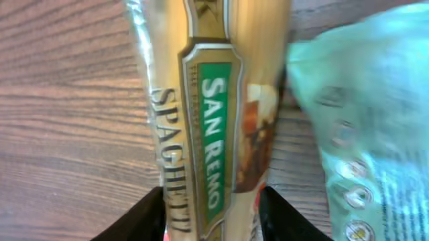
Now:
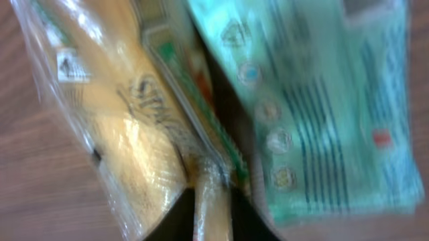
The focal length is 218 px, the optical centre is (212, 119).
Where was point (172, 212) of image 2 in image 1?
on the gripper
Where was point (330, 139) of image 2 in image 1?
[420, 209]
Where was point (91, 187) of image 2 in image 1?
[125, 165]
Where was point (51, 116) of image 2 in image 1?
[117, 86]
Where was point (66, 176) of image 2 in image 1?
[105, 146]
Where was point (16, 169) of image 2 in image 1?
[57, 122]
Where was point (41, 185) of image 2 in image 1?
[74, 146]
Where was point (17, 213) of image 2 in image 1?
[37, 163]
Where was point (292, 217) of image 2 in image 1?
out of view
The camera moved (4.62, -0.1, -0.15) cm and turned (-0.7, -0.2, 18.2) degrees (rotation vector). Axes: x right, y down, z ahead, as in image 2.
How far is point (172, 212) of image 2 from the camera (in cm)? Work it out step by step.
Match in image 1: it moves with the camera, so can't triangulate
Estimated depth ≈ 6.8 cm
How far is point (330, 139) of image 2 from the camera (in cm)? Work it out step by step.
Match in image 1: (420, 209)
Lens distortion: small
Without the rotation = (420, 209) rotated by (0.7, 0.2, -18.2) degrees = (438, 137)
Parallax in x = 438 - 330 = 108 px
Pixels from centre = 438 - 212 = 226 px
Depth = (focal length * move right - pixels from centre * move ahead) / parallax = (218 * 4.62 - 226 * (-0.15)) / 108 = (1007.16 - (-33.9)) / 108 = 1041.06 / 108 = 9.6 cm
